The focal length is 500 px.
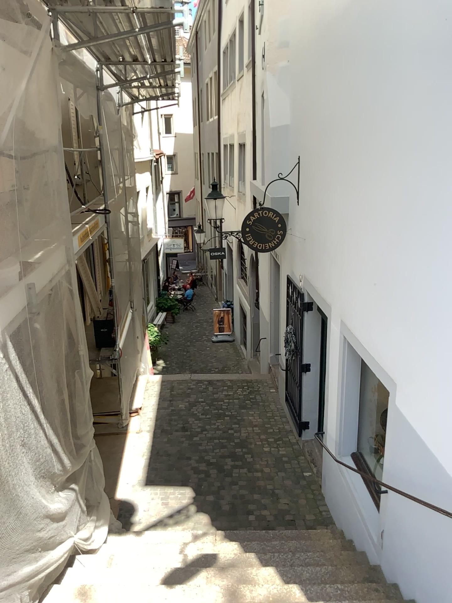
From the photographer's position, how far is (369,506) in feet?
13.1

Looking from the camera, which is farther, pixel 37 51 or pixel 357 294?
pixel 357 294

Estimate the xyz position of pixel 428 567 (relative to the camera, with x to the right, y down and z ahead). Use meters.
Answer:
(1.16, 1.54, 2.89)

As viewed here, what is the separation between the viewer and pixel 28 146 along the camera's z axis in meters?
2.95

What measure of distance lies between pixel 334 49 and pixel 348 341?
8.39 feet

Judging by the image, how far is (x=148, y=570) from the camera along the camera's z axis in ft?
12.3

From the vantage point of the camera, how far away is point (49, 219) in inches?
138

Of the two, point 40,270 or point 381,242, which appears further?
point 381,242

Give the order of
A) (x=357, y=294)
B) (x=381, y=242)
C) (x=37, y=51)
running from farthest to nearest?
(x=357, y=294)
(x=381, y=242)
(x=37, y=51)

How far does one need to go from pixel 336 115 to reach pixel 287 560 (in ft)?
12.4

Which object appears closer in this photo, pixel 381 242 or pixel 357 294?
pixel 381 242

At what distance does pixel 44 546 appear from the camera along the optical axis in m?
3.17

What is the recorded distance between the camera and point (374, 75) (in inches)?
136

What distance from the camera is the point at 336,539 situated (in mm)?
4641

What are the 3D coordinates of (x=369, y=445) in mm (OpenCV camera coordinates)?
(1257, 1281, 4414)

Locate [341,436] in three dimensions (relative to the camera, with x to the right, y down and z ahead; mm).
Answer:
(1120, 1331, 4906)

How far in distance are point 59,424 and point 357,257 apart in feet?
8.38

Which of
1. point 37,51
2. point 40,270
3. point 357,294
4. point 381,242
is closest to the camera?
point 37,51

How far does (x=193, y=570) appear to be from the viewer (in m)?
3.78

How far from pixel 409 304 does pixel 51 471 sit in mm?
2492

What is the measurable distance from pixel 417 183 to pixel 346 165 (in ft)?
4.57

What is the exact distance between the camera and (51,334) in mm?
3475

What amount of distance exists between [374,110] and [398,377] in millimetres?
1830
